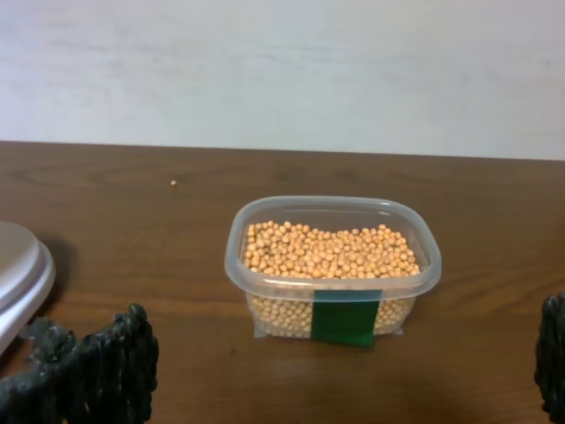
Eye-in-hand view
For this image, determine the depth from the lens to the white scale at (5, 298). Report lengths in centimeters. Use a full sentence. Measured from the camera, the white scale at (5, 298) is 26.8 cm away.
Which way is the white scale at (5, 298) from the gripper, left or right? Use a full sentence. To line up with the white scale at (5, 298), the gripper must shift left.
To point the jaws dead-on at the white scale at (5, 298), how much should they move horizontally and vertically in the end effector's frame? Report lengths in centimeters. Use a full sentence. The alignment correction needed for the white scale at (5, 298) in the gripper frame is 23.4 cm left and 9.8 cm down.
